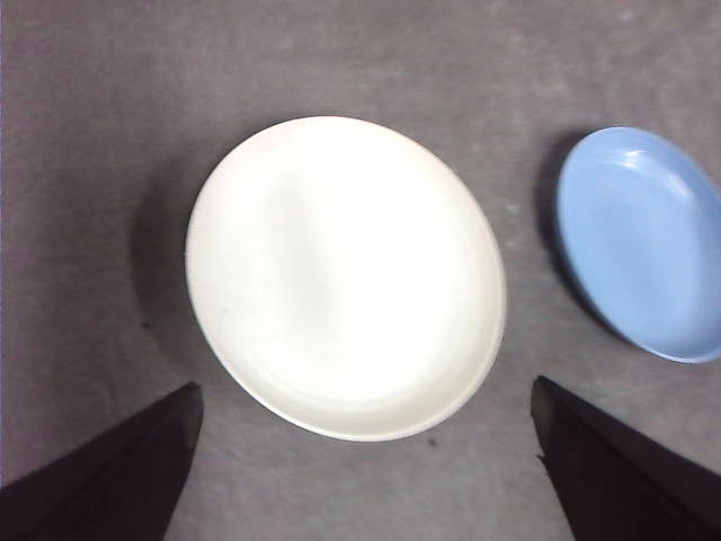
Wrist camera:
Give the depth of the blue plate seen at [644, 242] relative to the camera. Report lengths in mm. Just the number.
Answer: 439
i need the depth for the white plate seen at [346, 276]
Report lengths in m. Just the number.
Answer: 0.33
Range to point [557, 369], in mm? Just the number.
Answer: 374
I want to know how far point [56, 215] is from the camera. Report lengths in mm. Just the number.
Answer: 282
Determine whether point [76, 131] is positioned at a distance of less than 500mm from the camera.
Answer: yes
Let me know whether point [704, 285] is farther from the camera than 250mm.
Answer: yes
